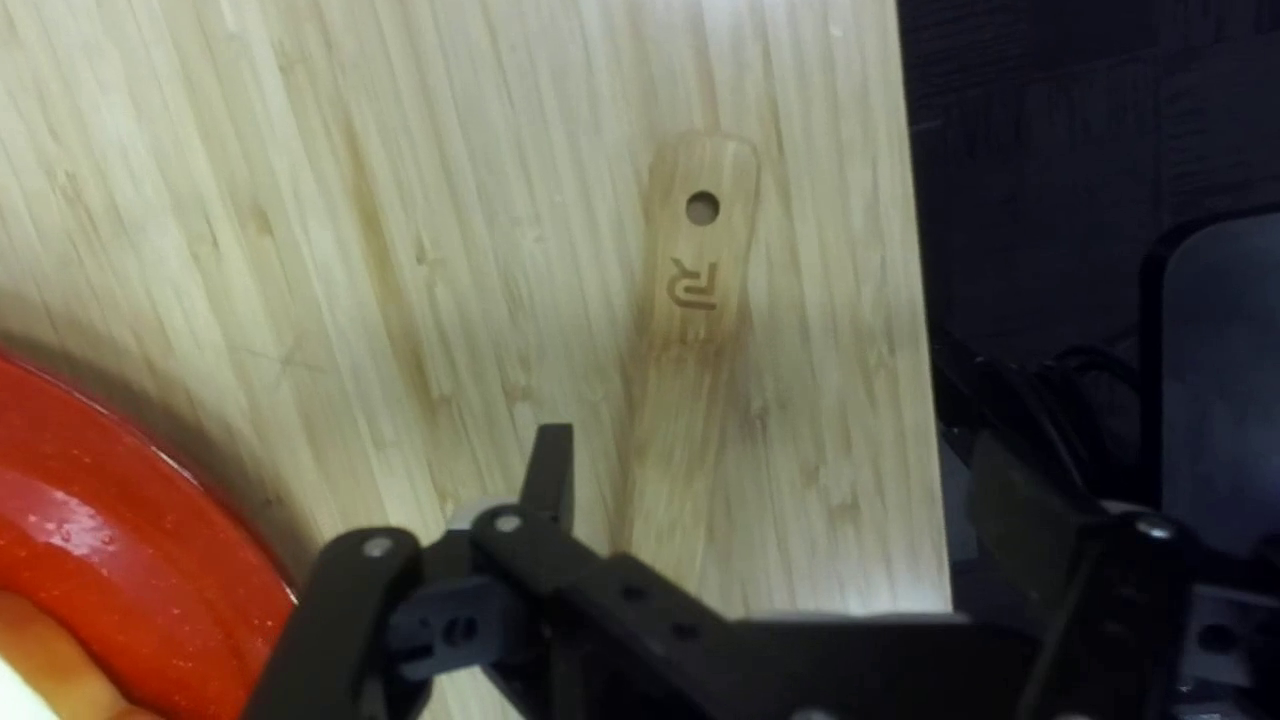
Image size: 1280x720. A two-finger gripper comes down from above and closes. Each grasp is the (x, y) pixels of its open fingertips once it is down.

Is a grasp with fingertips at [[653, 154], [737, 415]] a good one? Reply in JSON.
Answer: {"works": false, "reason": "slips"}

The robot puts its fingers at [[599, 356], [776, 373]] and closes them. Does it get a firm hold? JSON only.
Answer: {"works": true}

